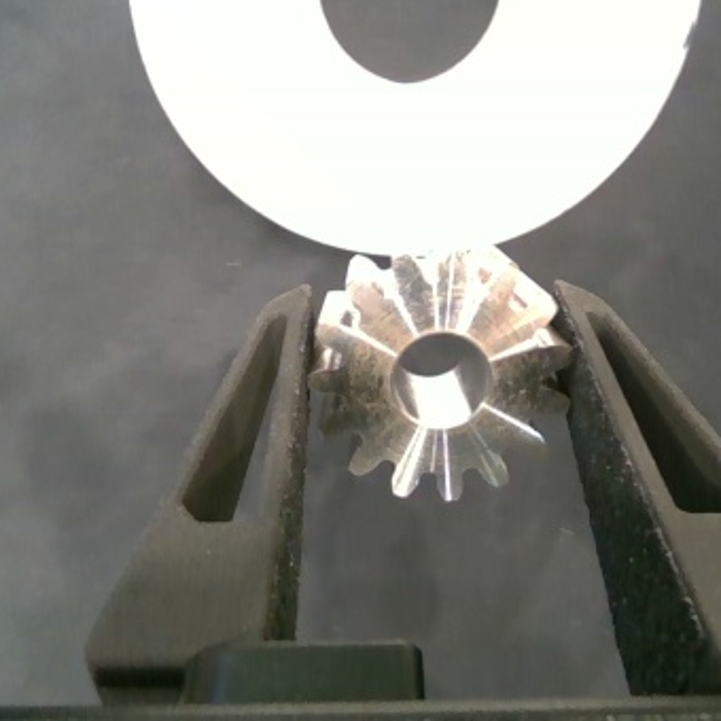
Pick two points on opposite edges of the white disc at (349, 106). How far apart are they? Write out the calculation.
Physical size ≈ 12.5 cm
Opposite edges: (164, 106), (660, 106)
Apparent size = 660 − 164 = 496 px
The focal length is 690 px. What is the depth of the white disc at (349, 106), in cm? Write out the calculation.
Distance = focal length × physical size / apparent size = 690 × 12.5 / 496 = 17.4 cm
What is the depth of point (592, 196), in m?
0.183
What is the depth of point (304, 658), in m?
0.059
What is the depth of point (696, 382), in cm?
19.2
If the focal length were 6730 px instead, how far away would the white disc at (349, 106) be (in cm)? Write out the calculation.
Distance = focal length × physical size / apparent size = 6730 × 12.5 / 496 = 169.6 cm
